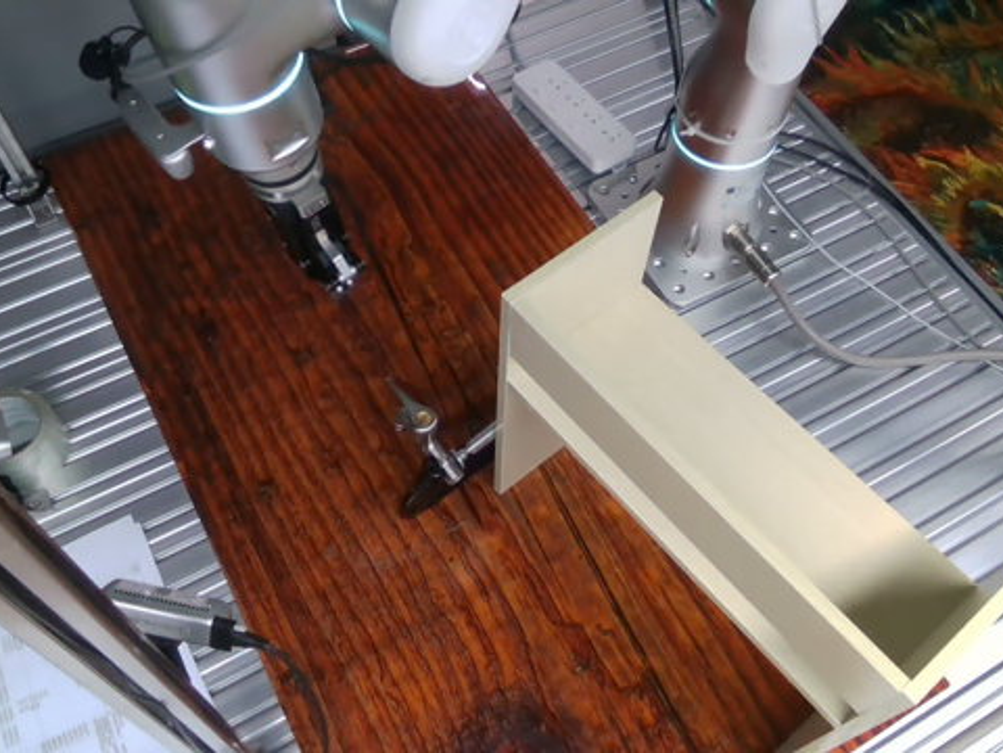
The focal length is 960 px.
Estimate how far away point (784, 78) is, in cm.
100.3
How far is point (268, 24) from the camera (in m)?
0.657
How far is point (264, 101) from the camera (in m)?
0.710
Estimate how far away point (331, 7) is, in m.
0.661
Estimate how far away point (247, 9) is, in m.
0.638
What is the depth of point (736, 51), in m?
0.974
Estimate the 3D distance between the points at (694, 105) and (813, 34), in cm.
14.8
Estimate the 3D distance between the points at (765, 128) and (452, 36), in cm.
54.4
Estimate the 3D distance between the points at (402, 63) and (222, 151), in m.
0.190
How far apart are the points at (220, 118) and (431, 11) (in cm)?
20.3
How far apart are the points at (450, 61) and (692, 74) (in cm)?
48.6
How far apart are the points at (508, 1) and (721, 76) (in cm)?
43.2
